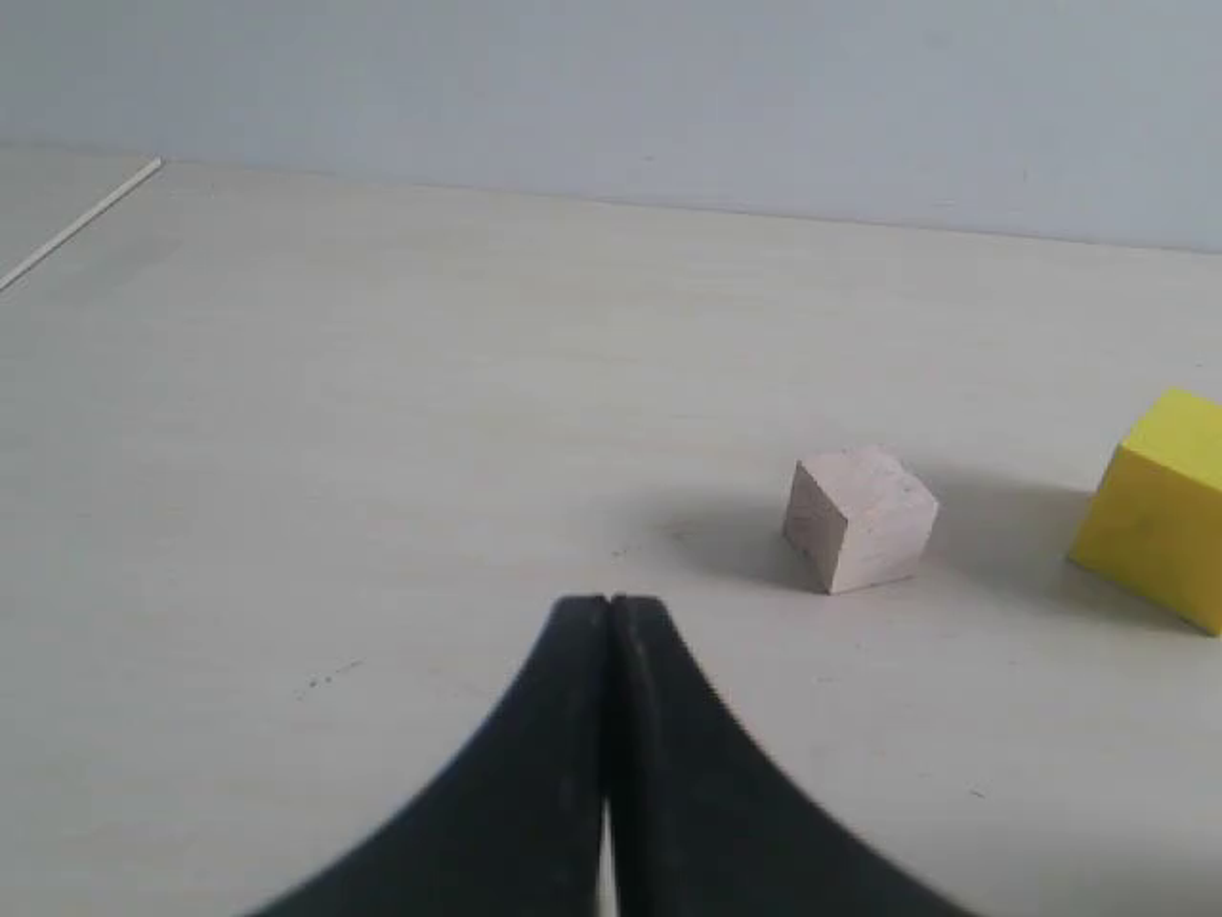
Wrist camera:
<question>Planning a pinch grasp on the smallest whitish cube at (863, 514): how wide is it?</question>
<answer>6.1 centimeters</answer>
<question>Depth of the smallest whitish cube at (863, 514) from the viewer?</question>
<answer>34.8 centimeters</answer>
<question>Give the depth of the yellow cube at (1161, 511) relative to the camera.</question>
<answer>35.5 centimeters</answer>
